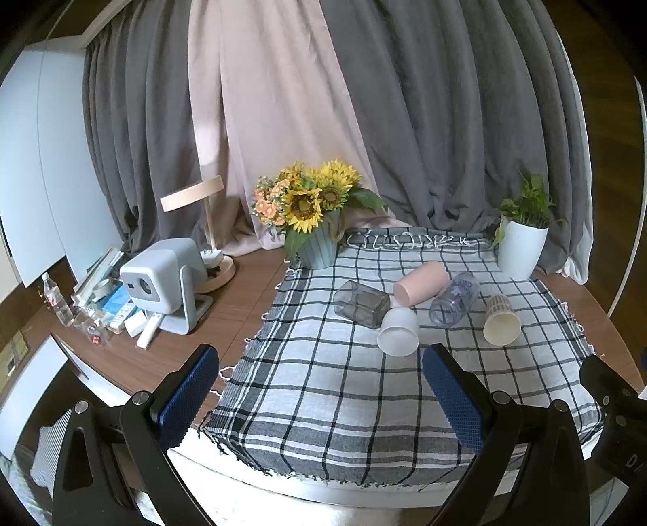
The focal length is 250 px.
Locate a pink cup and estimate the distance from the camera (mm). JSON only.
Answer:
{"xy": [421, 282], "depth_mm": 471}

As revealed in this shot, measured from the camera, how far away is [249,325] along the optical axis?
0.51m

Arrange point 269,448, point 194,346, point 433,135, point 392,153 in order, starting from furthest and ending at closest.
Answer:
point 392,153, point 433,135, point 194,346, point 269,448

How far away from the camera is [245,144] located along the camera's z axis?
610 mm

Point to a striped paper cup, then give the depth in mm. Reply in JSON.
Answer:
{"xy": [502, 320], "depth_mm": 348}

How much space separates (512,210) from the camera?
1.446ft

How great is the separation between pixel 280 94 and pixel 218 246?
542mm

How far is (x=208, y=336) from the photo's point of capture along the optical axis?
0.49 meters

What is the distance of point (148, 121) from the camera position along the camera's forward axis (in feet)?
1.83

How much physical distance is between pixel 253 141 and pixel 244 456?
725mm

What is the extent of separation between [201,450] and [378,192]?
80.1 centimetres

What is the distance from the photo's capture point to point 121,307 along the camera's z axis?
0.58 metres

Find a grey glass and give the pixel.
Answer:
(361, 304)

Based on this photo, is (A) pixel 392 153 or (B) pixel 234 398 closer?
(B) pixel 234 398

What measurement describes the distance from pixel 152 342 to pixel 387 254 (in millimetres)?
668

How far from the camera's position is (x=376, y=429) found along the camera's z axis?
0.28m

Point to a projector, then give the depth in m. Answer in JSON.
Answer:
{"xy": [162, 279], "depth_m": 0.419}

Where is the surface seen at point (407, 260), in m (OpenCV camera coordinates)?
(0.238, -0.039, 0.653)

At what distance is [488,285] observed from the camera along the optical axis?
1.657 feet

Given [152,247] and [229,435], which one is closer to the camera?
[229,435]

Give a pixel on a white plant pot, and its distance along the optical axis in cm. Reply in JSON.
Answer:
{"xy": [520, 249], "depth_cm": 46.0}

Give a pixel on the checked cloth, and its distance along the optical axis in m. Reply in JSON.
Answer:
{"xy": [324, 389], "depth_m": 0.358}

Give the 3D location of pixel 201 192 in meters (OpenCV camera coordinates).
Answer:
(-0.283, -0.196, 0.522)
